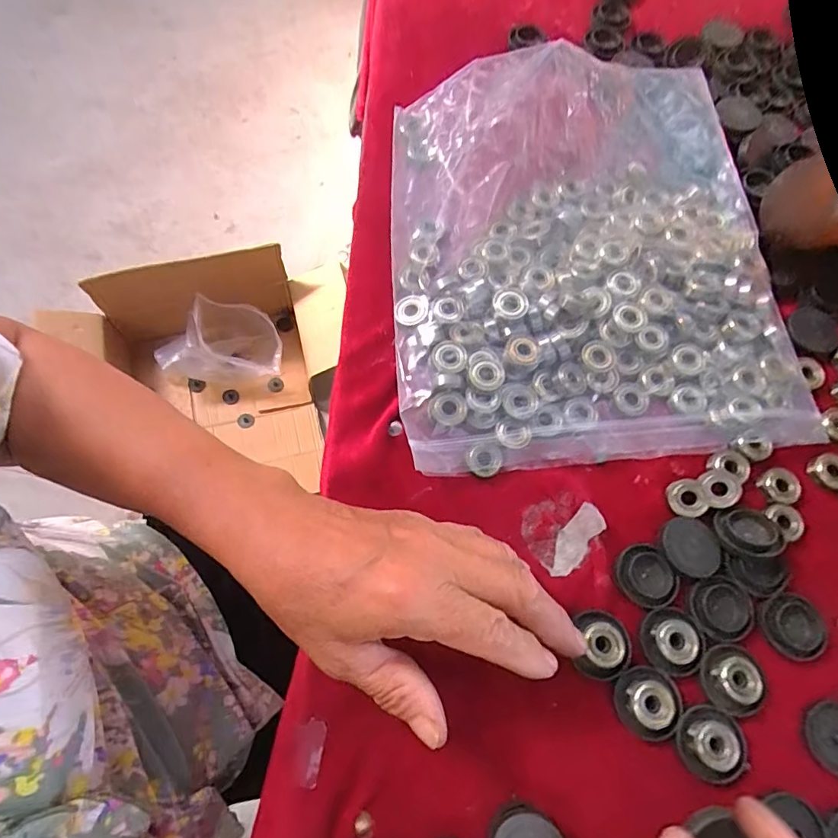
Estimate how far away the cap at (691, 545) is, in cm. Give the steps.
Edge pixels: (661, 548), (721, 548)
True size: about 3.3 cm
Size in pixels = 721 - 661 = 60 px
Focal length: about 490 px
Depth = focal length * true size / size in pixels = 490 * 3.3 / 60 = 26.9 cm
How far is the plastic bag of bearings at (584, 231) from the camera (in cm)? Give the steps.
Edge pixels: (398, 409), (818, 409)
True size: about 27.0 cm
Size in pixels = 818 - 398 = 420 px
Depth = focal length * true size / size in pixels = 490 * 27.0 / 420 = 31.5 cm
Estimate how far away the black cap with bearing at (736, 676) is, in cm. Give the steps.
Edge pixels: (734, 645), (735, 716)
True size: about 3.7 cm
Size in pixels = sqrt((735 - 734)^2 + (716 - 645)^2) = 71 px
Depth = focal length * true size / size in pixels = 490 * 3.7 / 71 = 25.5 cm
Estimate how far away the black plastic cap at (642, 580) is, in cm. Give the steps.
Edge pixels: (646, 543), (646, 609)
True size: about 3.6 cm
Size in pixels = 609 - 543 = 66 px
Depth = focal length * true size / size in pixels = 490 * 3.6 / 66 = 26.7 cm
